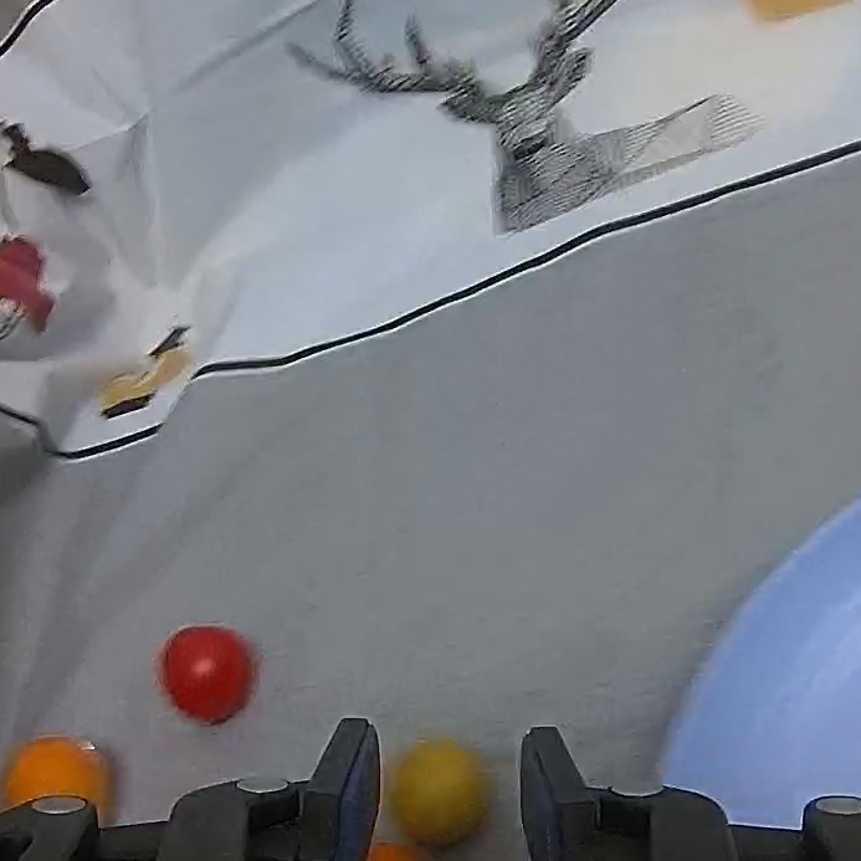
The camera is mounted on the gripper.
Which side of the frame, left or right, would you cut away to lose the yellow-green fruit at pixel [439, 792] while keeping the tomato at pixel [204, 662]? right
With image rows numbered from the top starting at zero, is the row number of the tomato at pixel [204, 662] smaller than that of the yellow-green fruit at pixel [439, 792]? yes
In a horizontally mirrored copy of this shot, the tomato at pixel [204, 662] sits on which side of the yellow-green fruit at pixel [439, 792], right or left? right
If y increases upward from the bottom of the image, is the y of the tomato at pixel [204, 662] minus the y of the yellow-green fruit at pixel [439, 792] negative or positive? positive
